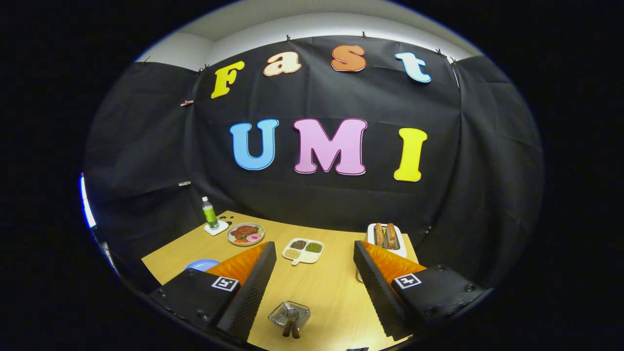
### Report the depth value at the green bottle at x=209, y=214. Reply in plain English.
The camera is 74.4 cm from the green bottle at x=209, y=214.

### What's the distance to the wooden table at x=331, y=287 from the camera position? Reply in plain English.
It's roughly 42.3 cm from the lens.

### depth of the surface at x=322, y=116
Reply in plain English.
73.8 cm, roughly.

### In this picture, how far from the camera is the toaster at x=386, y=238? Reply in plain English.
About 47.0 cm from the camera.

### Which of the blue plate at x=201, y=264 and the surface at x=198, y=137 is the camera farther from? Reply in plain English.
It would be the surface at x=198, y=137.

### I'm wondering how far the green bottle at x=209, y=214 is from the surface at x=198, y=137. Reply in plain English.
Around 71.3 cm.

